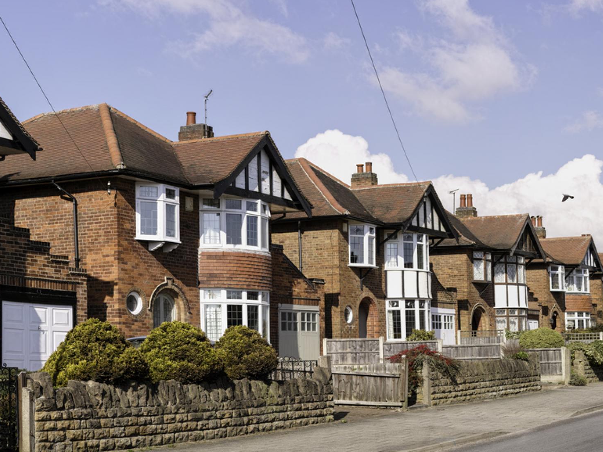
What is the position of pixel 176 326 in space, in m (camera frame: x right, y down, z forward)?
(-2.44, 1.97, 18.22)

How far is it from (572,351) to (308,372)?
18.6m

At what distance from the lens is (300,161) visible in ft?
137

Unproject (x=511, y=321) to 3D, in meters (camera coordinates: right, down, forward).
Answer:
(12.50, 5.70, 56.27)

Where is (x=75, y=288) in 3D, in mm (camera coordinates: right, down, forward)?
(-6078, 1690, 25115)

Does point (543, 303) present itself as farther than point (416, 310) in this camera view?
Yes

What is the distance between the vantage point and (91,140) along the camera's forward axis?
1133 inches

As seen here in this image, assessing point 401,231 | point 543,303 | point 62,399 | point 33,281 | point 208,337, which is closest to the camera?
point 62,399

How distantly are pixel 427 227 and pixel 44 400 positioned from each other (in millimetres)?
30864

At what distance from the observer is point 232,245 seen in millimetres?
30218

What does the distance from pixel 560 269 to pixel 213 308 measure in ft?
134

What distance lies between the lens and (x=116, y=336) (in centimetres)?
1653

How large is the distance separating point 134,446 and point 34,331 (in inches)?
333

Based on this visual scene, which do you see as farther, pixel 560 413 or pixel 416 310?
pixel 416 310

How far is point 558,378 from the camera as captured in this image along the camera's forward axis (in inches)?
1425

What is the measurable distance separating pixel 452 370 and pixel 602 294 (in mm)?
51750

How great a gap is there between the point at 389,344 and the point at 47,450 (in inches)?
640

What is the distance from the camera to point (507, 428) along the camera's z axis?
68.3 feet

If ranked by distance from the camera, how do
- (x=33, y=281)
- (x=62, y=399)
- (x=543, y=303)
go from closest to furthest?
(x=62, y=399) → (x=33, y=281) → (x=543, y=303)

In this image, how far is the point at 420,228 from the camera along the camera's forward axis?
4281cm

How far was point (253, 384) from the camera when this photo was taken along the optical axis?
19.5 meters

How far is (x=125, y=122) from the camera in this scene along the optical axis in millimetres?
30960

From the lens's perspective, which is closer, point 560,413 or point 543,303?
point 560,413
